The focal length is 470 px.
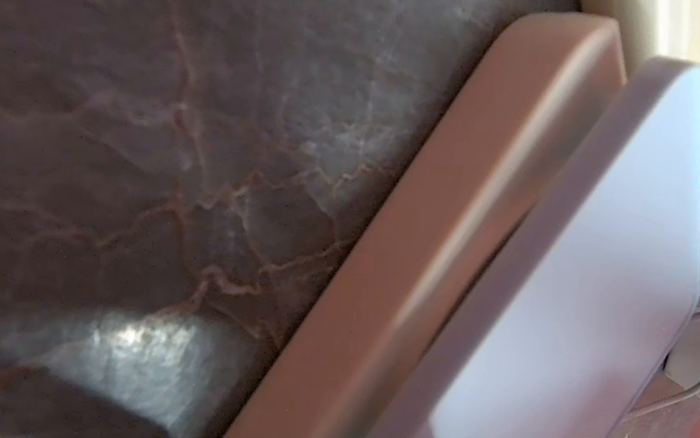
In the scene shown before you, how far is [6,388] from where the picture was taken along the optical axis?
0.217 feet

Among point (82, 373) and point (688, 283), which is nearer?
point (82, 373)

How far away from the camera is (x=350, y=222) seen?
4.01 inches

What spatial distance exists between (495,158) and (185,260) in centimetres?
6.1

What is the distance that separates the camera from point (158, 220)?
0.239 ft

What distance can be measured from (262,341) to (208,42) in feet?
0.188

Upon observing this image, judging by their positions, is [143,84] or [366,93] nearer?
[143,84]

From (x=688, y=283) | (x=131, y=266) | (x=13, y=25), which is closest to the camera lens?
(x=13, y=25)

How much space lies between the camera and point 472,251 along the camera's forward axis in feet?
0.317

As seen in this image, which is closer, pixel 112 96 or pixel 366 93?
pixel 112 96

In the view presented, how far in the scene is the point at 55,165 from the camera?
60mm

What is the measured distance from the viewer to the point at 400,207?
100 millimetres

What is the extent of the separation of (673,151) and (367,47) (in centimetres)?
7.1

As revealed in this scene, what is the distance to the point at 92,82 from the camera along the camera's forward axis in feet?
0.195

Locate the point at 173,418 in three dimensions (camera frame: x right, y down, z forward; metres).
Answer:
(-0.035, 0.037, 0.090)

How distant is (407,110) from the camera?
10.1cm

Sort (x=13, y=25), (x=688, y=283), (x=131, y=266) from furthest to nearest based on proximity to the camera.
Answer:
(x=688, y=283)
(x=131, y=266)
(x=13, y=25)

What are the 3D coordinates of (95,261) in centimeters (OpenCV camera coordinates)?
(-3.9, 0.6, 6.8)

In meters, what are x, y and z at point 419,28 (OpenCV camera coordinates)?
(0.013, -0.035, 0.094)

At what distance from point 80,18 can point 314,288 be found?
0.065 m

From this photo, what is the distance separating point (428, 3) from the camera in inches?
3.67

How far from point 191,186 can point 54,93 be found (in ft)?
0.077
